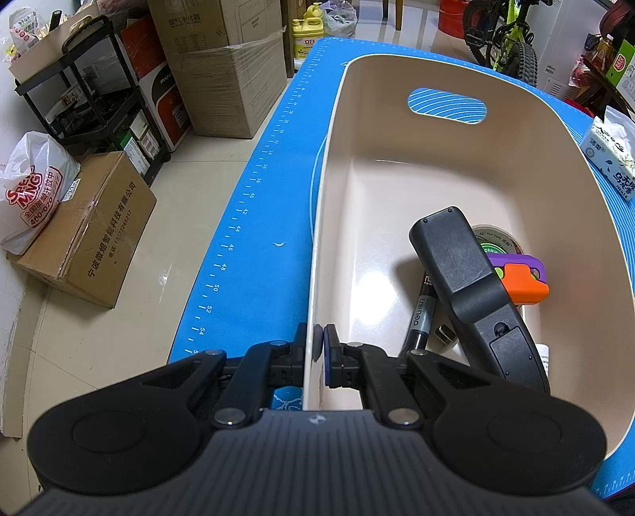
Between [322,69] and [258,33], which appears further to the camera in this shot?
[258,33]

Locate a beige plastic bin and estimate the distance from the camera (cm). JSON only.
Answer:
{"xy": [397, 131], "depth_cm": 26.8}

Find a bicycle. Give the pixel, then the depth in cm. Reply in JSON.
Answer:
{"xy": [504, 44], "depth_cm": 59.1}

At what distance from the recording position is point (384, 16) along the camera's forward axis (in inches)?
60.61

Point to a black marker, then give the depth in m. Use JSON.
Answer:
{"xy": [422, 314], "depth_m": 0.212}

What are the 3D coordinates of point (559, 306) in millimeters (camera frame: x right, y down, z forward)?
(197, 38, 184)

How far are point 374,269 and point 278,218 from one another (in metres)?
0.10

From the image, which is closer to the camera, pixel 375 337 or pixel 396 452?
pixel 396 452

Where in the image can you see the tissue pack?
[613, 159]

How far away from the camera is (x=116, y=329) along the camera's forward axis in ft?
2.20

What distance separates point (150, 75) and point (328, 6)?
114.2 centimetres

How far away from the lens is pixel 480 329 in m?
0.17

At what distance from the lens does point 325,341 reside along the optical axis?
0.386ft

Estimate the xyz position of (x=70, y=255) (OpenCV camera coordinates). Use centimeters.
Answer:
(-59.6, -1.1, 51.7)

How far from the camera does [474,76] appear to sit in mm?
203

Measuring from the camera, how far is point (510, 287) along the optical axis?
7.36 inches

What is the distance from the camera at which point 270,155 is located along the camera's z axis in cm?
30.6

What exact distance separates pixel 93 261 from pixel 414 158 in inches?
29.70

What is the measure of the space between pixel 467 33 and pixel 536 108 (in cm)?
86.2

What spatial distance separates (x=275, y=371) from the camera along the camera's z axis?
0.311 feet

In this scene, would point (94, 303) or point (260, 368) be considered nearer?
point (260, 368)

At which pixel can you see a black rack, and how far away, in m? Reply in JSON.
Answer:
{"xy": [99, 99], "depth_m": 0.614}

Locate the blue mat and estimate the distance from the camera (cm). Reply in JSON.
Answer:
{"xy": [254, 222], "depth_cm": 26.8}
